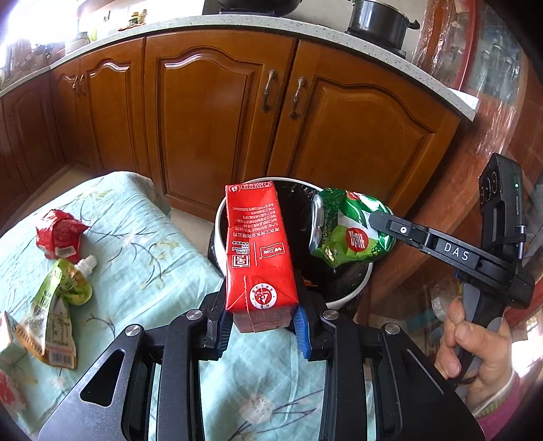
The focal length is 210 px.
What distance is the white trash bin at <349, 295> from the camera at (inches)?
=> It's roughly 7.4 in from the lens.
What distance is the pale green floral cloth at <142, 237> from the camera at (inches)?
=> It's roughly 8.7 in from the lens.
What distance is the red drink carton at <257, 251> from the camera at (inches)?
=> It's roughly 3.8 in from the lens.
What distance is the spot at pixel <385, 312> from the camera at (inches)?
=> It's roughly 23.9 in from the lens.
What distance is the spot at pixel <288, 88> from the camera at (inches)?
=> It's roughly 16.3 in from the lens.
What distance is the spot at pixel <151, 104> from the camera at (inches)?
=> It's roughly 20.5 in from the lens.
